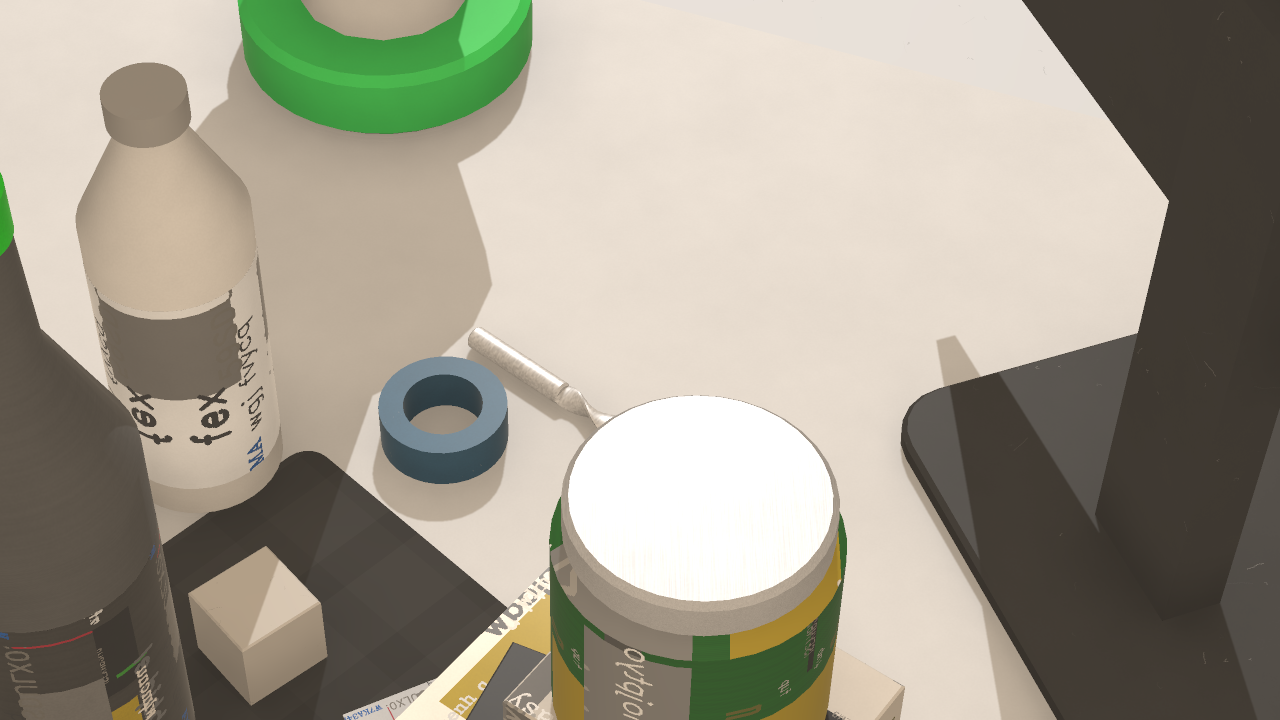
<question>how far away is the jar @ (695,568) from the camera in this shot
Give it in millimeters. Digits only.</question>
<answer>697</answer>
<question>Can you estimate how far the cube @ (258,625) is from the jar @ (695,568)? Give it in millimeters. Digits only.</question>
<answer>282</answer>
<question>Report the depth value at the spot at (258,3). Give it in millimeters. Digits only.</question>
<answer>1166</answer>
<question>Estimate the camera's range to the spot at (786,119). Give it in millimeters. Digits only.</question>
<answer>1171</answer>
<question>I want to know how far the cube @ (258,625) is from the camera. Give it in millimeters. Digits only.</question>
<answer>930</answer>
